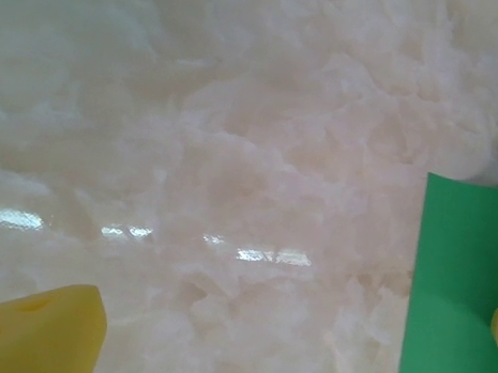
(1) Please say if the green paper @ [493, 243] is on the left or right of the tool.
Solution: Right, I think.
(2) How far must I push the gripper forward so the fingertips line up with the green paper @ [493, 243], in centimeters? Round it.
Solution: About 16 cm along the axis.
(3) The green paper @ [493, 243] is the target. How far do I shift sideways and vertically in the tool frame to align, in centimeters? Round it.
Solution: The gripper should go 13 cm right and 11 cm down.
